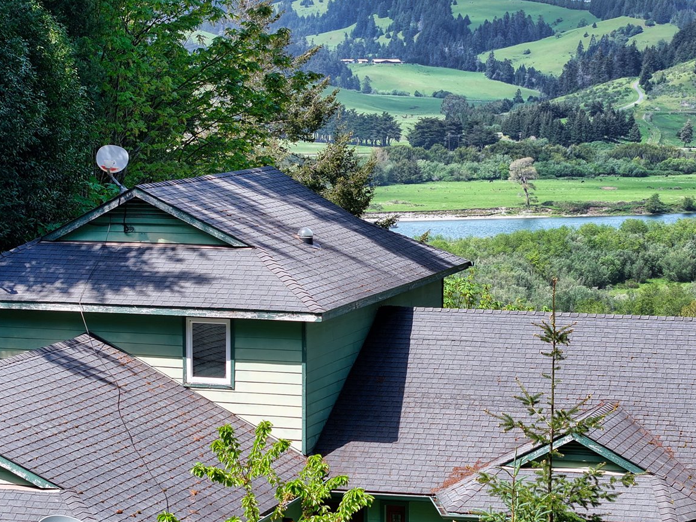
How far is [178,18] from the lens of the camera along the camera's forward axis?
34465 millimetres

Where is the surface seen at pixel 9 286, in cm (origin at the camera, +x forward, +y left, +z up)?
(1787, 528, -40)

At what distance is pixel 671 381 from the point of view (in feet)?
57.0

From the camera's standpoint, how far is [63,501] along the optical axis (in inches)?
513

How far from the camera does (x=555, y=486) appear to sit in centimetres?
1115

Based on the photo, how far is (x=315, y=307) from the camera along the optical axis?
633 inches

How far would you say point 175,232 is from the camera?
716 inches

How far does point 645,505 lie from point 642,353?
345 cm

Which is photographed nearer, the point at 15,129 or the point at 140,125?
the point at 15,129

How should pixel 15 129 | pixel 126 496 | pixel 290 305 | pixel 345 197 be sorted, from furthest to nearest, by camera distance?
pixel 345 197 > pixel 15 129 > pixel 290 305 > pixel 126 496

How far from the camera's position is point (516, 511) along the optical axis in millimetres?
10307

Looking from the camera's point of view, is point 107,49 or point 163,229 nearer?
point 163,229

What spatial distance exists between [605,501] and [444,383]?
3506mm

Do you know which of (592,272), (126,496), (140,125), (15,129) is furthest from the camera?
(592,272)

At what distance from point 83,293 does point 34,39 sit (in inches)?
434

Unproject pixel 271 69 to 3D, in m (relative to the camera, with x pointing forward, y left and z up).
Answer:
(55.97, 3.76, 9.48)

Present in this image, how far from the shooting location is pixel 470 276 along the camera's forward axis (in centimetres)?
4632

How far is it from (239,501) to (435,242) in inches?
2378

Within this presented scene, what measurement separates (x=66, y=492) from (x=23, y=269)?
19.8 feet

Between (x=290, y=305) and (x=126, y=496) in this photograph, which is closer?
(x=126, y=496)

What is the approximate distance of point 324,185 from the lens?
150 ft

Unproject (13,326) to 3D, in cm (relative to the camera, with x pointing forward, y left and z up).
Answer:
(1809, 528, -105)

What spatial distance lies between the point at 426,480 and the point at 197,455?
11.0 feet
